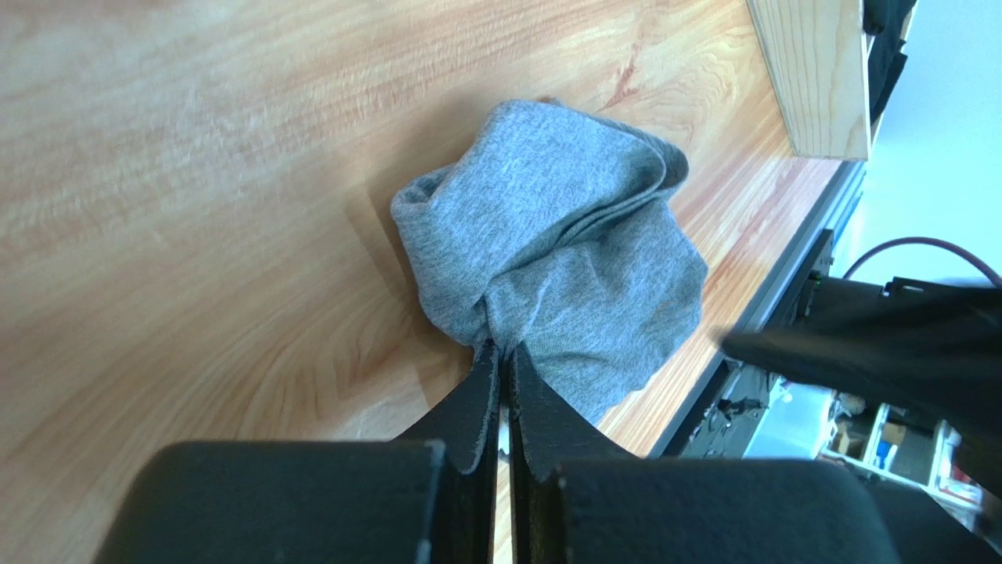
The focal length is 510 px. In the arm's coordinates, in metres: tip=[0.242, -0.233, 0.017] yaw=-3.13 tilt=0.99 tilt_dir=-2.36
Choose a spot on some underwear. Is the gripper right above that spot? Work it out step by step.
Underwear: at (553, 247)
Where the gripper would land: (473, 340)
Gap right in the picture ≈ 0.014 m
Gap up in the picture ≈ 0.030 m
Picture right, in the arm's axes = (cos(yaw), sin(yaw)) = (cos(-3.13), sin(-3.13)) = (-1.000, -0.012)
Picture up, in the arm's axes = (-sin(yaw), cos(yaw)) = (0.012, -1.000)
Move = gap right · picture right + gap up · picture up = 0.014 · (-1.000, -0.012) + 0.030 · (0.012, -1.000) = (-0.014, -0.030) m
Goal = tip + move = (0.242, -0.233) + (-0.014, -0.030) = (0.228, -0.263) m
Length of the move = √((-0.014)² + (-0.030)²) = 0.033 m
Lined up (within 0.02 m)? 0.033 ≥ 0.02, so no
